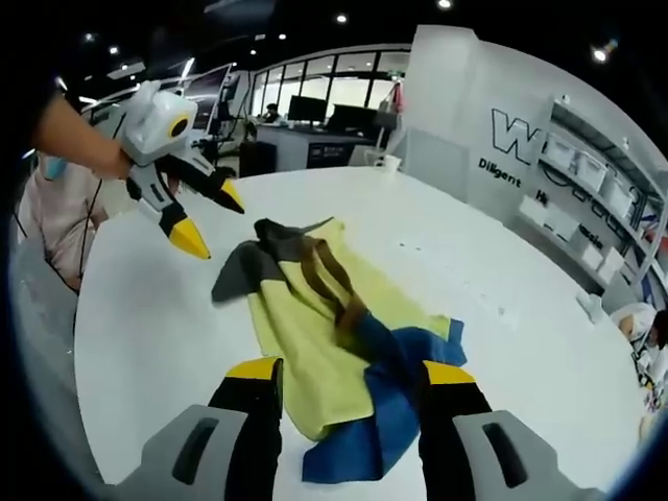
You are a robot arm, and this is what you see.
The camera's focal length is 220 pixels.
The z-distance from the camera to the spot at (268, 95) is 177.2 inches.
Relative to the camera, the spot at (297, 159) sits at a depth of 79.4 inches.
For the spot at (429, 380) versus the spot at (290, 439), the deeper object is the spot at (290, 439).
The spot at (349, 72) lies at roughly 115.9 inches from the camera.
